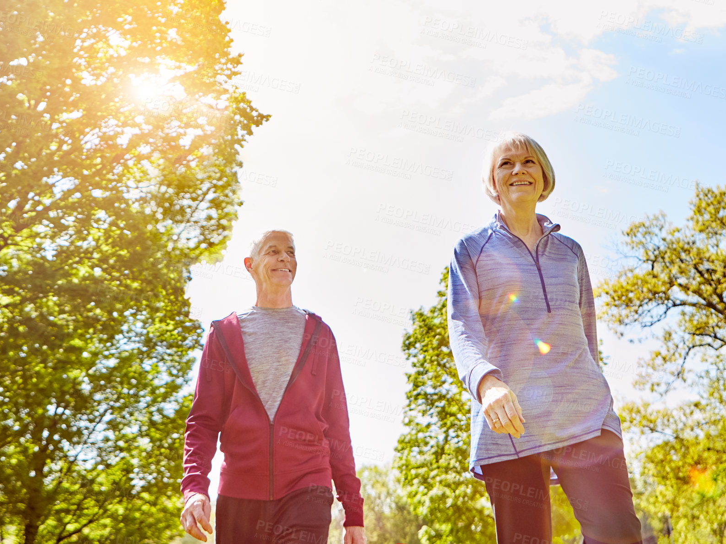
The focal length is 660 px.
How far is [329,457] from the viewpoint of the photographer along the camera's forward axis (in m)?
3.63

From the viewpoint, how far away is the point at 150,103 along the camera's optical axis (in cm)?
1272

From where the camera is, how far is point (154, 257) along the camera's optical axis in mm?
12308

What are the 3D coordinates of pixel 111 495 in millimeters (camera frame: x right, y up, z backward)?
(-5914, -5248, -15485)

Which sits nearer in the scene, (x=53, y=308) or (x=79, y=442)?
(x=53, y=308)

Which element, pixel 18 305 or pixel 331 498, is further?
pixel 18 305

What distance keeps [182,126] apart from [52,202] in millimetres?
2945

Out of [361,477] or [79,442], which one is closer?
[79,442]

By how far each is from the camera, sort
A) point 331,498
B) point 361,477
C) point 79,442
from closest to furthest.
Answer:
point 331,498 < point 79,442 < point 361,477

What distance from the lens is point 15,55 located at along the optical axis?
10200mm

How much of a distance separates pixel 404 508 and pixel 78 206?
52691 millimetres

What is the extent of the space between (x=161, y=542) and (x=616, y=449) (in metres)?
16.2

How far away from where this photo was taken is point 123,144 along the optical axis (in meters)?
12.6

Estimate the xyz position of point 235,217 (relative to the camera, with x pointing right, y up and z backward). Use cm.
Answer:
(-273, 117, -1409)

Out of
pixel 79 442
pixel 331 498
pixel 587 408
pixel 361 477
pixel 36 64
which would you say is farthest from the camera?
pixel 361 477

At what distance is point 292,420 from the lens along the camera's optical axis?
11.3 ft

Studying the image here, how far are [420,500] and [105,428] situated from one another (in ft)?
30.0

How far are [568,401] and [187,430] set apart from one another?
2.04m

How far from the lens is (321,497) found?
10.9ft

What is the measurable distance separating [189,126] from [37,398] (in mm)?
5838

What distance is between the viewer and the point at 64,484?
14873mm

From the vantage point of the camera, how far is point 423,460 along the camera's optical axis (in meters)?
19.9

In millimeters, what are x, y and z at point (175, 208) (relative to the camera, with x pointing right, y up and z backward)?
(-3826, 1291, -13440)
